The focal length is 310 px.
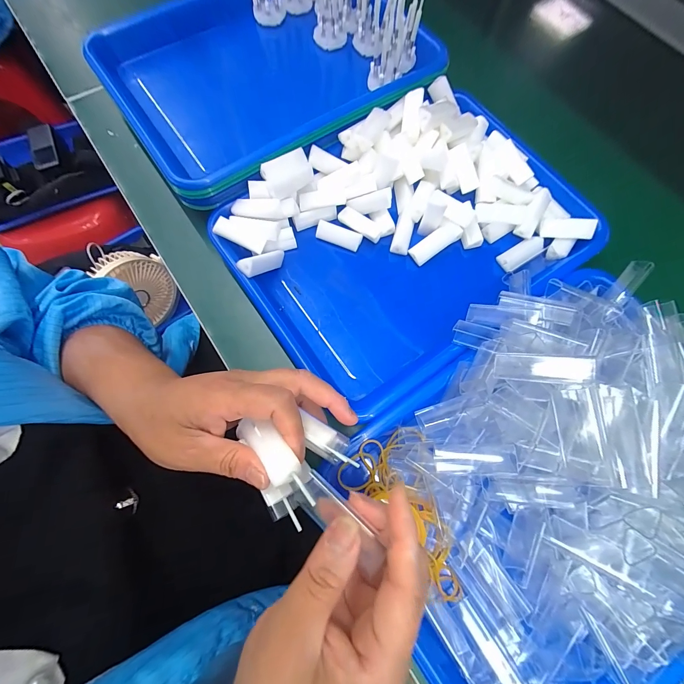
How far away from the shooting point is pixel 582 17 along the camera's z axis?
114.4 centimetres

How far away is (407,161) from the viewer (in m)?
0.324

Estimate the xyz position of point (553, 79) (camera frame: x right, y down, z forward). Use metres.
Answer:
(0.858, -1.068, 1.278)

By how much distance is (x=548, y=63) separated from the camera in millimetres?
1267

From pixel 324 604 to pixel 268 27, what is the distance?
1.871ft

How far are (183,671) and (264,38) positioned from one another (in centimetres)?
61.6

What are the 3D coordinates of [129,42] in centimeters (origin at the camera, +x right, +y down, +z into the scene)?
(-23.3, -32.8, 34.4)

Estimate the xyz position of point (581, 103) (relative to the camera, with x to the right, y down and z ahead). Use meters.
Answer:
(1.038, -1.032, 1.361)

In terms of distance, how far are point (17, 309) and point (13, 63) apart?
3.281ft

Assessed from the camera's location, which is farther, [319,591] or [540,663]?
[540,663]

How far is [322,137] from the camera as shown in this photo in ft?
1.047

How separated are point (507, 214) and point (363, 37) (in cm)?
26.9

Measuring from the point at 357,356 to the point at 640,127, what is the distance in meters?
1.878

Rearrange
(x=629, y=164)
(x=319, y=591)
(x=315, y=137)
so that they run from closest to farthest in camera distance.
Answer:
(x=319, y=591), (x=315, y=137), (x=629, y=164)

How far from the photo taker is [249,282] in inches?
11.26

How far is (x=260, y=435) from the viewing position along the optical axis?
195 millimetres

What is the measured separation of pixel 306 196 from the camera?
315mm

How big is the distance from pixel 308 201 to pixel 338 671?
13.24 inches

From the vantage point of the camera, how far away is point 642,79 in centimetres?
120.7

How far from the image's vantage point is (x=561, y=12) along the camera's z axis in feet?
3.633

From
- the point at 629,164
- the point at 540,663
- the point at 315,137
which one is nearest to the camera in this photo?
the point at 540,663

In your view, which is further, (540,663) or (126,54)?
(126,54)

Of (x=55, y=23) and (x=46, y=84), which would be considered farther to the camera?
(x=46, y=84)
